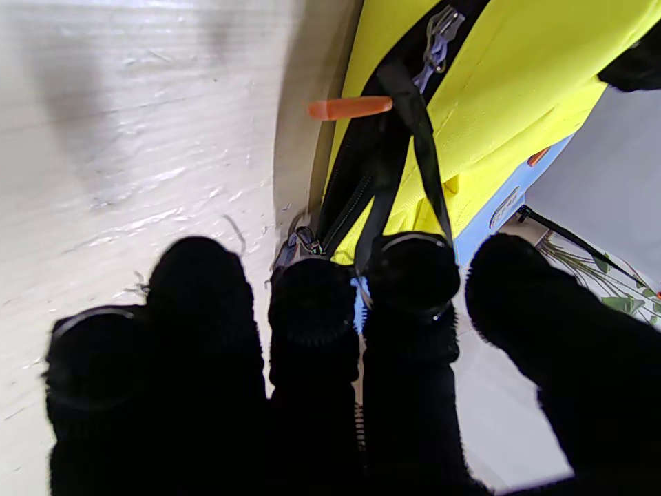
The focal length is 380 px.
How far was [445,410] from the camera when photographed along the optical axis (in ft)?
0.28

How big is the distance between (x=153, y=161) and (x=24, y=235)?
45mm

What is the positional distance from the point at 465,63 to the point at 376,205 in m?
0.06

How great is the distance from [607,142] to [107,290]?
3.673 ft

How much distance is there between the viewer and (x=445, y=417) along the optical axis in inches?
3.37

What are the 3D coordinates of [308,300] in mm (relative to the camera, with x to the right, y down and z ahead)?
(-5, 11, 81)

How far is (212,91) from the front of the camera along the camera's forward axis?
0.14m

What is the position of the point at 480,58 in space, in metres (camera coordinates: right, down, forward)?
(0.055, -0.069, 0.135)

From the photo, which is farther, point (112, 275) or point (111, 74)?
point (112, 275)

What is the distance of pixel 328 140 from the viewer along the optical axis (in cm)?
20.3

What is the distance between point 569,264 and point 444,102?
0.96 m

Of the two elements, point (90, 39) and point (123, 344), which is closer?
point (123, 344)

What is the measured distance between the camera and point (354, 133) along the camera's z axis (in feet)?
0.50

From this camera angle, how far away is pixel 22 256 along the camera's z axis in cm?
11.9

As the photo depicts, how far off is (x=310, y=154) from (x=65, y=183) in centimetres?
11.3

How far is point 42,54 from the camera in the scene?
0.09 m

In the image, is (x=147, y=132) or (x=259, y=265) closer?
(x=147, y=132)

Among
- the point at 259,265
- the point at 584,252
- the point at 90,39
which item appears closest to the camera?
the point at 90,39

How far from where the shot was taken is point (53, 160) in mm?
110

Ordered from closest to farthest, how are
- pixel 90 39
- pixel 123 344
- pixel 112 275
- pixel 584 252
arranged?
1. pixel 123 344
2. pixel 90 39
3. pixel 112 275
4. pixel 584 252

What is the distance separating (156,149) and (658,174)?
3.685 ft

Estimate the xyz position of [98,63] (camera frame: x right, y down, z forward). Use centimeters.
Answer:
(-6.3, -5.0, 10.3)

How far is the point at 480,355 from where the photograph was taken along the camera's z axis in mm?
683
